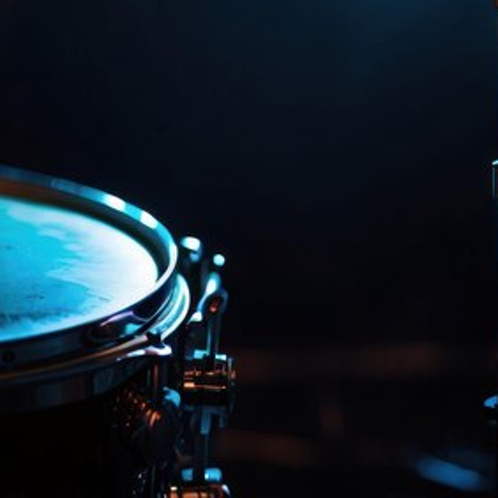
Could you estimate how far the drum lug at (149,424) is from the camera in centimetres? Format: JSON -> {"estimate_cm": 109.7}
